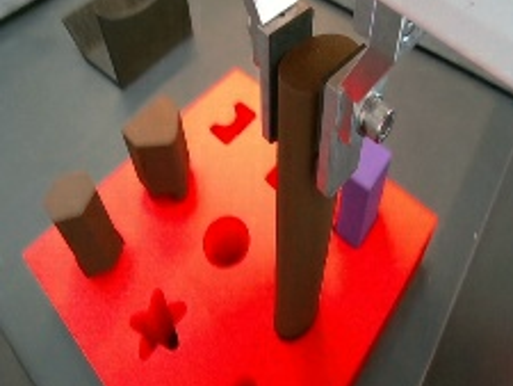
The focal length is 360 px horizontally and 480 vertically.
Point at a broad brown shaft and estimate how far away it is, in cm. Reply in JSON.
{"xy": [304, 215], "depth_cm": 15.9}
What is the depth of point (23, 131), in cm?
40.5
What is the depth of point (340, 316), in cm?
24.6
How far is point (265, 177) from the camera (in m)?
0.31
